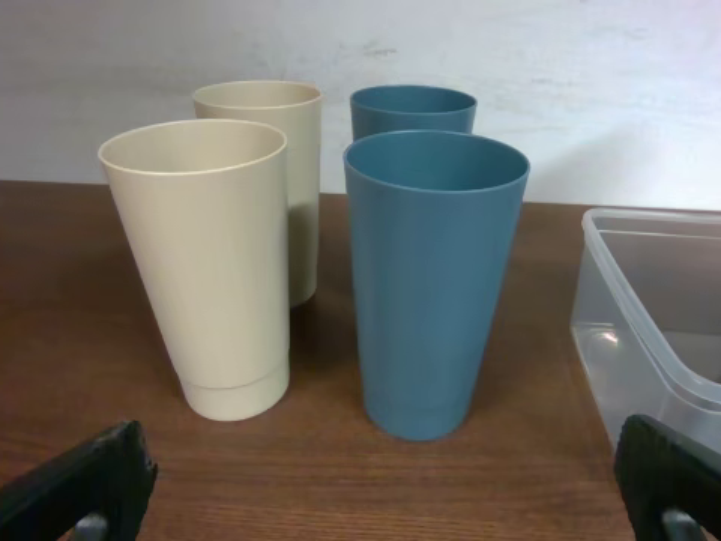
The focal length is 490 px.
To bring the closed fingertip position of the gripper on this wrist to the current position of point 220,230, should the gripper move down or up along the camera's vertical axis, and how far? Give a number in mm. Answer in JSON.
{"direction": "up", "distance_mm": 53}

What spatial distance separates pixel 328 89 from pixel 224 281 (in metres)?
0.384

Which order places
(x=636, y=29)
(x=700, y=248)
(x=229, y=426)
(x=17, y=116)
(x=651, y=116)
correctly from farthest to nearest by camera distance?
1. (x=17, y=116)
2. (x=651, y=116)
3. (x=636, y=29)
4. (x=700, y=248)
5. (x=229, y=426)

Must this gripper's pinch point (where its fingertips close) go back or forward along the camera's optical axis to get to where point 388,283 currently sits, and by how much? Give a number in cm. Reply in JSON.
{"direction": "forward", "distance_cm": 13.9}

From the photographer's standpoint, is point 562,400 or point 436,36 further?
point 436,36

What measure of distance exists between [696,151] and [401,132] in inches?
18.99

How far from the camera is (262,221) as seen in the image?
247mm

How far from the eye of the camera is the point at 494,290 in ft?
0.795

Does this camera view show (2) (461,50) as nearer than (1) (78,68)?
Yes

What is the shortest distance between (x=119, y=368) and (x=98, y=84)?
1.315 feet

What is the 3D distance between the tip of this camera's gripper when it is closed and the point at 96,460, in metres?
0.049

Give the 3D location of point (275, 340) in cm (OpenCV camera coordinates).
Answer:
(-5.0, 4.2, 29.6)

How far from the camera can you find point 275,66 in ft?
1.838

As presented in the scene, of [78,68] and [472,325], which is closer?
[472,325]

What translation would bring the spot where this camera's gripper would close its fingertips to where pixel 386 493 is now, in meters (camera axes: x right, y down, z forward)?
(0.010, 0.089, 0.171)

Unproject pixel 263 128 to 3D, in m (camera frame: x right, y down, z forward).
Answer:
(-0.054, -0.079, 0.276)

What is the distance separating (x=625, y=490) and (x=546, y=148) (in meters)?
0.548

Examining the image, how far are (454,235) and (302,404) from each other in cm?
17.2

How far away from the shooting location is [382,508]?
0.259 m

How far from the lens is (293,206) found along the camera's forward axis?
1.175 feet

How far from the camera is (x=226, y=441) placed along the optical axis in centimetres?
29.9

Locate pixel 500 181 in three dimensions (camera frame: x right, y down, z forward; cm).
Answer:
(7.4, -4.7, 25.1)

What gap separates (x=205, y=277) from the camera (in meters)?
0.248

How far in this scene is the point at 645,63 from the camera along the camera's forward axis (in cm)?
51.6

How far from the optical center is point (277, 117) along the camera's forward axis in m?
0.316

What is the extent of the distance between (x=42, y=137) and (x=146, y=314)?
380 millimetres

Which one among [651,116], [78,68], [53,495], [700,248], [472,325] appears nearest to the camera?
[53,495]
